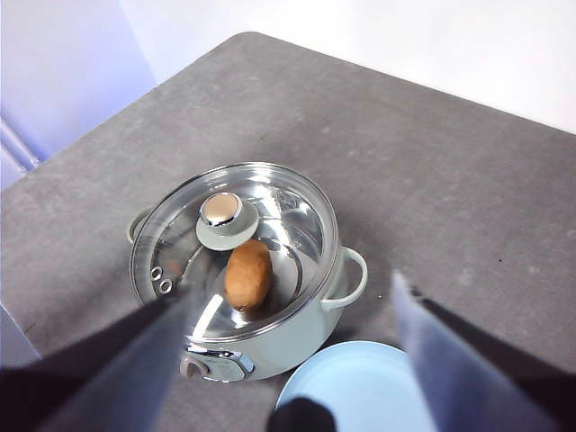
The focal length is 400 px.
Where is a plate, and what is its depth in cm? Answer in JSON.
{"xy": [363, 380], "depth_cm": 47.5}
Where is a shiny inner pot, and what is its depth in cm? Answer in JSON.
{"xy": [173, 263], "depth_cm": 52.4}
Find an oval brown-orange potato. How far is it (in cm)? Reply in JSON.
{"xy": [248, 270], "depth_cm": 47.2}
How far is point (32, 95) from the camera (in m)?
1.36
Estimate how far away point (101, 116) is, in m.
1.56
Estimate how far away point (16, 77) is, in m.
1.30
